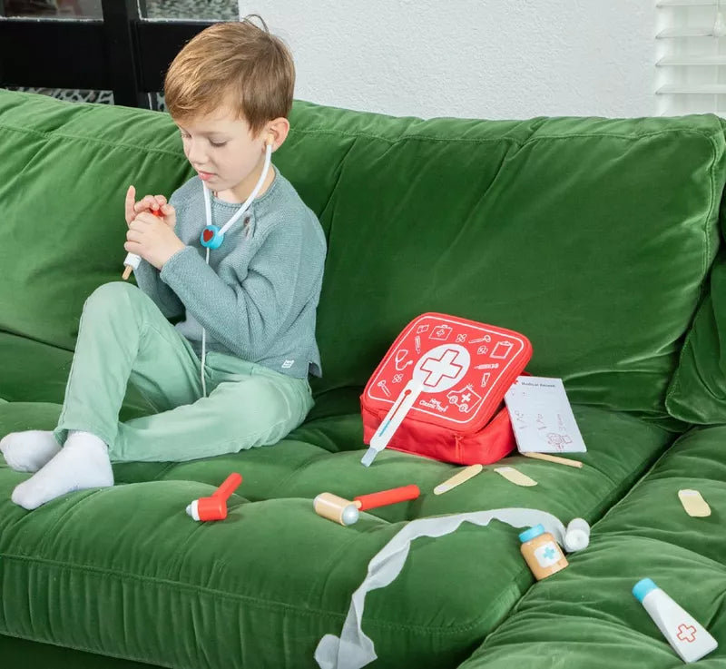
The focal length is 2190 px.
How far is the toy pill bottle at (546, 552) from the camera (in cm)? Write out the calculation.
Opposite edges: (529, 527), (553, 575)
True span across the line of sight ≈ 6.2 cm
Span in pixels = √((553 − 529)² + (575 − 527)²) = 54 px
Distance from the camera = focal length × true span / span in pixels = 2190 × 6.2 / 54 = 251.4 cm
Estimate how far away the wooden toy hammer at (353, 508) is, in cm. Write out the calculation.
Opposite edges: (312, 504), (419, 495)
True span across the line of sight ≈ 13.1 cm
Span in pixels = √((419 − 312)² + (504 − 495)²) = 107 px
Distance from the camera = focal length × true span / span in pixels = 2190 × 13.1 / 107 = 268.1 cm
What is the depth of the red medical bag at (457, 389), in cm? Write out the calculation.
Opposite edges: (360, 403), (514, 435)
True span across the line of sight ≈ 21.0 cm
Span in pixels = √((514 − 360)² + (435 − 403)²) = 157 px
Distance from the camera = focal length × true span / span in pixels = 2190 × 21.0 / 157 = 292.9 cm
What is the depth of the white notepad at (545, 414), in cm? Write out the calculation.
Opposite edges: (517, 377), (585, 452)
True span across the line of sight ≈ 13.3 cm
Span in pixels = √((585 − 517)² + (452 − 377)²) = 101 px
Distance from the camera = focal length × true span / span in pixels = 2190 × 13.3 / 101 = 288.4 cm
